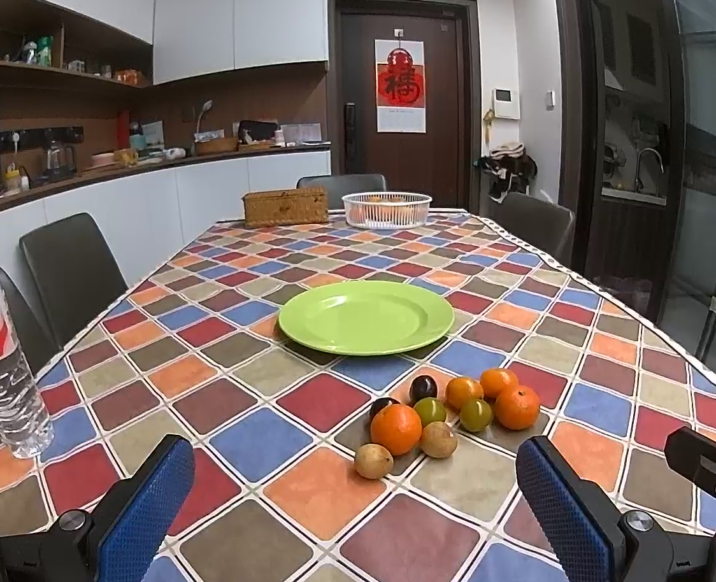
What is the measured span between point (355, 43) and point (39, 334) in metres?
2.510

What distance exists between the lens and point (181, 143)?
2237 millimetres

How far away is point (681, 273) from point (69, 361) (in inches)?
73.71

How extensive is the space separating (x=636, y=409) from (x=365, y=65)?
2.643 meters

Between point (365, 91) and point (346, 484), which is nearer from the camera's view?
point (346, 484)

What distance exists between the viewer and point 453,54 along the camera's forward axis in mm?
2354

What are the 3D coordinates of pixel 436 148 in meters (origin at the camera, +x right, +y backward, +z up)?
(0.543, -2.594, 1.006)

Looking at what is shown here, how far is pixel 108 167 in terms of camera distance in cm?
159.9

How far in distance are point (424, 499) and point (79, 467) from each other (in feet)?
0.968

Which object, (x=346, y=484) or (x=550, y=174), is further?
(x=550, y=174)

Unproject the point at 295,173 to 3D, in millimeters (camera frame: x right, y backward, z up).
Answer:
(-349, -2146, 672)

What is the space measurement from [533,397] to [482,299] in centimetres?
29.7

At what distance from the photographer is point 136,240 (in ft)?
5.176

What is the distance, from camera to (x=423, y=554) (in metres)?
0.200

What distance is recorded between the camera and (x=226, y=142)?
2133 millimetres

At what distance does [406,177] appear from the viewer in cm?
266.1

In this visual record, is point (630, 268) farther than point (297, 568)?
Yes

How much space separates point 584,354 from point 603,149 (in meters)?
1.976

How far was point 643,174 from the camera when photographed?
2.402 meters

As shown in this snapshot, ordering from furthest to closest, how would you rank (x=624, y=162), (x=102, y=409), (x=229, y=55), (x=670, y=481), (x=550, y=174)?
(x=624, y=162), (x=550, y=174), (x=229, y=55), (x=102, y=409), (x=670, y=481)

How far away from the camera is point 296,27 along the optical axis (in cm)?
181.8

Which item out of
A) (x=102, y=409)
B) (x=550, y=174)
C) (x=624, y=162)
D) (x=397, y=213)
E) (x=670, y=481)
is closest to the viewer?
(x=670, y=481)

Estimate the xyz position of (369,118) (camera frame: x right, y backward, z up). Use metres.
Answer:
(0.076, -2.493, 1.182)
